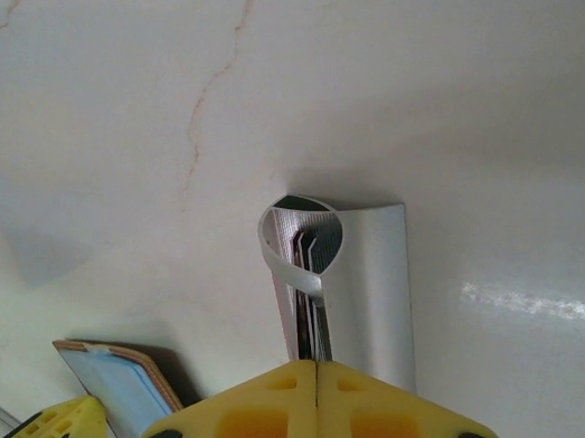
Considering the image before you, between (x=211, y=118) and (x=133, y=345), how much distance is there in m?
0.181

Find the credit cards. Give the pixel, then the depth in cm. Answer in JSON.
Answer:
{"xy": [313, 315], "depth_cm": 12.1}

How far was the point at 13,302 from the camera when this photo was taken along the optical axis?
0.385 metres

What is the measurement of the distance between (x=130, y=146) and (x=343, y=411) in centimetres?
16.1

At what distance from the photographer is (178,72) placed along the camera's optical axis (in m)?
0.160

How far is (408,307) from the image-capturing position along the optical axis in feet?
0.458

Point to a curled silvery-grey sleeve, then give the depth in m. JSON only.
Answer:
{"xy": [374, 294], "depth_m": 0.132}

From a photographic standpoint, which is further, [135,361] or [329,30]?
[135,361]

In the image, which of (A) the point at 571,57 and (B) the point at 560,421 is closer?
(A) the point at 571,57

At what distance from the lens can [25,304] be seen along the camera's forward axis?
36.9cm

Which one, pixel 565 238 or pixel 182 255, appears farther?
pixel 182 255

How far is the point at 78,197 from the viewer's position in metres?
0.240

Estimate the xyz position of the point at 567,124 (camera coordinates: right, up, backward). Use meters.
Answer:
(0.062, 0.021, -0.096)

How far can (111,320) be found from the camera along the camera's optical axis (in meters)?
0.282

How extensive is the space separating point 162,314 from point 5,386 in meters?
0.437

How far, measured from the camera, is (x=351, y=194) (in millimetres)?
138

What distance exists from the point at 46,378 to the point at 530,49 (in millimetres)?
475

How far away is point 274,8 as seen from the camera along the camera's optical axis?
12.8 centimetres

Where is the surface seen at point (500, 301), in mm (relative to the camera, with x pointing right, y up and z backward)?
(60, -24, -123)
